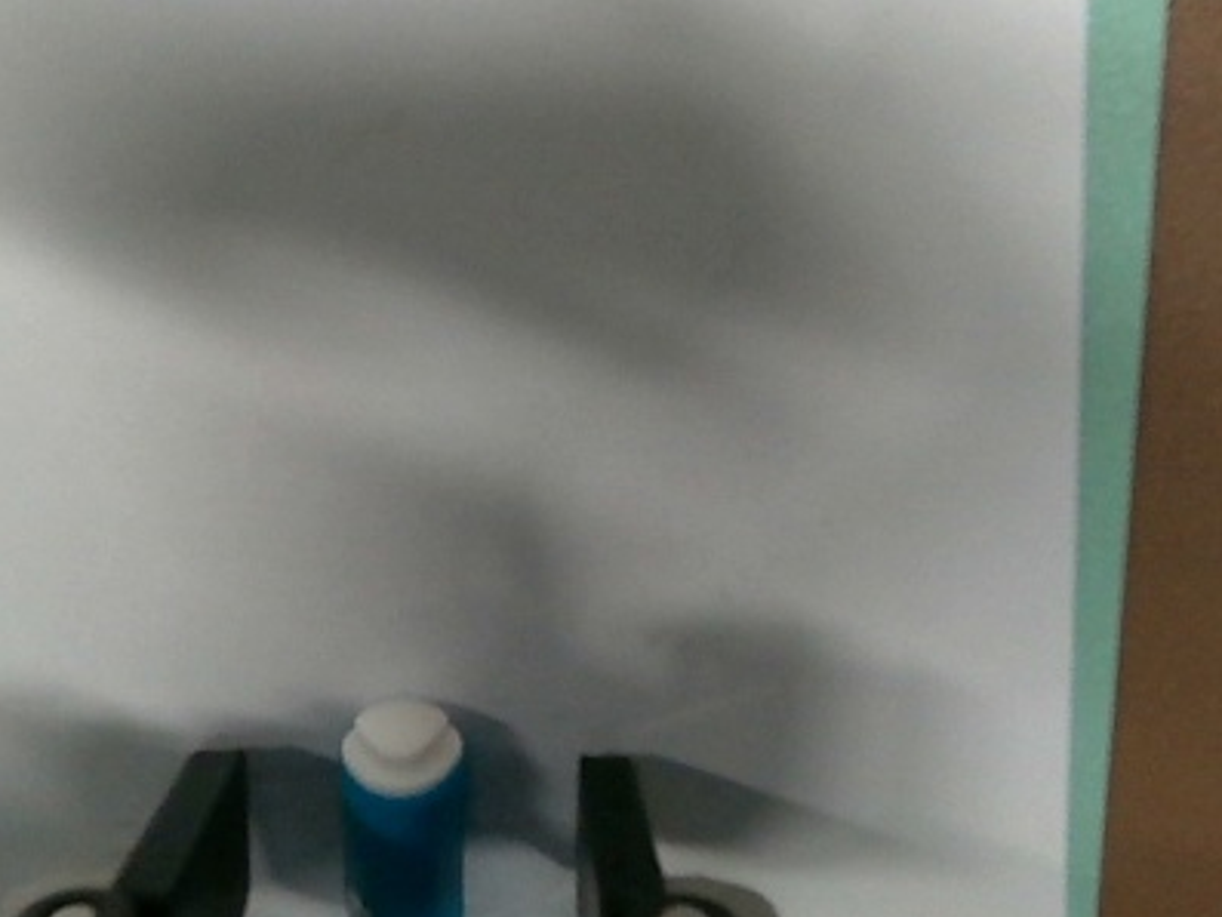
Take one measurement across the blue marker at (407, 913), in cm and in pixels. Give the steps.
Actual size ≈ 1.5 cm
Edges: (349, 913), (463, 913)
Size in pixels = 463 − 349 = 114 px
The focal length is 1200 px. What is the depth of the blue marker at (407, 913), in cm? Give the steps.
Depth = focal length × actual size / size in pixels = 1200 × 1.5 / 114 = 15.8 cm
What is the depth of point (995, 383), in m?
0.139
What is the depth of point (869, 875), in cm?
16.2
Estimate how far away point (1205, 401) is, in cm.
14.0
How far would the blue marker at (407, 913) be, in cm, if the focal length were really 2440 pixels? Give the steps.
Depth = focal length × actual size / size in pixels = 2440 × 1.5 / 114 = 32.1 cm
